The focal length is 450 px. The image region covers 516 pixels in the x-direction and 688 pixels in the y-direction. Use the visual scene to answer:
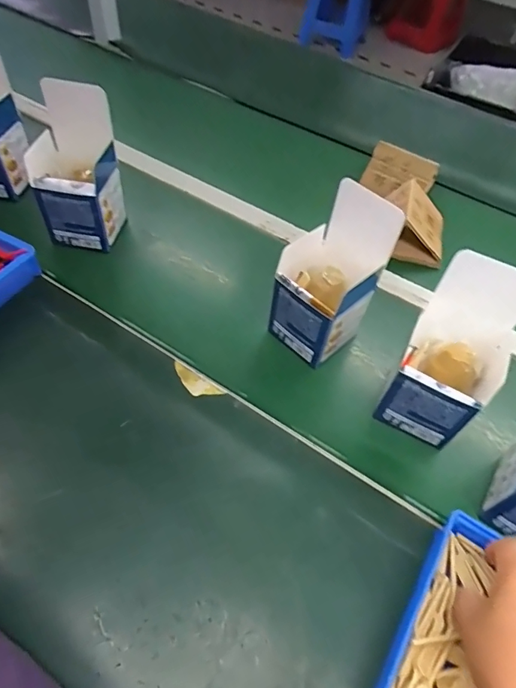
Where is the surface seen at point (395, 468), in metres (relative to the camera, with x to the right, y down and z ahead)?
(0.147, 0.134, 0.484)

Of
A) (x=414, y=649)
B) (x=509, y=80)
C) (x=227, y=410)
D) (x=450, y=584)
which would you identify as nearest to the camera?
(x=414, y=649)

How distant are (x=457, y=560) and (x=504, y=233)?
0.571 metres

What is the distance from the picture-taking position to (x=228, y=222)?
0.765 meters

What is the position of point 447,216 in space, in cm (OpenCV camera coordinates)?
(32.4, -21.8, 77.1)

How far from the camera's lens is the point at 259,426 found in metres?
0.476

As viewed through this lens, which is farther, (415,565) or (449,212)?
(449,212)

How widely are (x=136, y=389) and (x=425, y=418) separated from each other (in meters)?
0.307

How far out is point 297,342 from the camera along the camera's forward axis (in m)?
0.533

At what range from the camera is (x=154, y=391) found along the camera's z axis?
0.493m

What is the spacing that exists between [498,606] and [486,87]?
2.757 m

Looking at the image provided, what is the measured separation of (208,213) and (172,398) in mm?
371

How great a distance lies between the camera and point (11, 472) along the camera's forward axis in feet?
1.435

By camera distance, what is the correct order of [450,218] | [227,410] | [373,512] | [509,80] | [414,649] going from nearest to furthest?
1. [414,649]
2. [373,512]
3. [227,410]
4. [450,218]
5. [509,80]

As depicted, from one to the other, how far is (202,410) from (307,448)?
0.119 metres

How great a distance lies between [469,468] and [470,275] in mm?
211

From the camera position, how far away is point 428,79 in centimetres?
206.7

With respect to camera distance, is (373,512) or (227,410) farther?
(227,410)

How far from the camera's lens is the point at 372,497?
44.6 cm

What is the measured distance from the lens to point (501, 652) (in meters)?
0.277

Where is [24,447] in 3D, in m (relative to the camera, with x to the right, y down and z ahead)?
(-0.233, 0.103, 0.451)

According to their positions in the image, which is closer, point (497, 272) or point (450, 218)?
point (497, 272)

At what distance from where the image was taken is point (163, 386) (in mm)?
496
